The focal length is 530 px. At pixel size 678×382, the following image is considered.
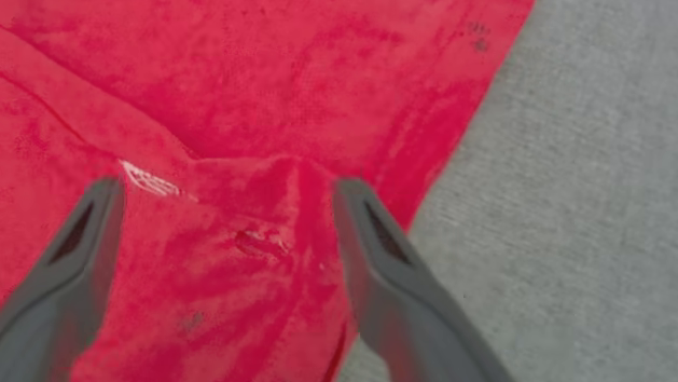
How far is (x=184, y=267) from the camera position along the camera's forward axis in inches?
5.81

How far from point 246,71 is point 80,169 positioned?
0.062 metres

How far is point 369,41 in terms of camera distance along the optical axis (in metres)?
0.178

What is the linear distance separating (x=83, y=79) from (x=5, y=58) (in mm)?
27

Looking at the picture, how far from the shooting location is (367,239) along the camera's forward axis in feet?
0.304

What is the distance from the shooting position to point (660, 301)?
0.576 ft

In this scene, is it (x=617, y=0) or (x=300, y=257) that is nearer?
(x=300, y=257)

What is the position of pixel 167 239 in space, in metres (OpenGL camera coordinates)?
(-0.050, -0.014, -0.148)

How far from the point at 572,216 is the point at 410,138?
54 mm

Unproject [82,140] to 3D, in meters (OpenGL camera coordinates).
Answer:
(-0.079, 0.015, -0.151)

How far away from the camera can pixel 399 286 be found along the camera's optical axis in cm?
8.5

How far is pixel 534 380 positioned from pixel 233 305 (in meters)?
0.086

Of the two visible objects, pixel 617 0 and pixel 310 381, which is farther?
pixel 617 0

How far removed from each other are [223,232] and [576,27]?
138 millimetres

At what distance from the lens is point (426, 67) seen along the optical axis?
178 mm

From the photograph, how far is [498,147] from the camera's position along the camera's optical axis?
0.178 metres

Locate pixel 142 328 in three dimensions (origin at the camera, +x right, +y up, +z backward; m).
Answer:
(-0.055, -0.039, -0.142)

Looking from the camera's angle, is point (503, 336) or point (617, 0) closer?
point (503, 336)

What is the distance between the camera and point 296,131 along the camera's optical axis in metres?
0.166

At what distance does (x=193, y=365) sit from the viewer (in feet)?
0.473

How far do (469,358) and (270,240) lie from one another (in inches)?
3.43
